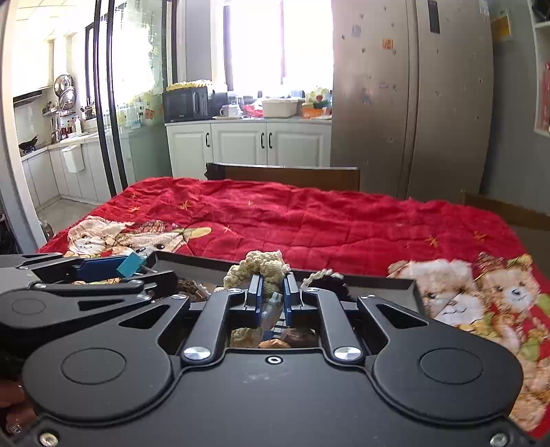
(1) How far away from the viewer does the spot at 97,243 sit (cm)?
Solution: 38.4 centimeters
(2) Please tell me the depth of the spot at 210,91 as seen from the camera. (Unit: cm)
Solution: 176.8 centimeters
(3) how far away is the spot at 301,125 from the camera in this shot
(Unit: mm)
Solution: 1652 millimeters
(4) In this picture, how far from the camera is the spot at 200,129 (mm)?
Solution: 1866 millimeters
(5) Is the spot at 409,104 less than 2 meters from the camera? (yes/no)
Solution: yes
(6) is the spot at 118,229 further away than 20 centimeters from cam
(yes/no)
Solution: yes
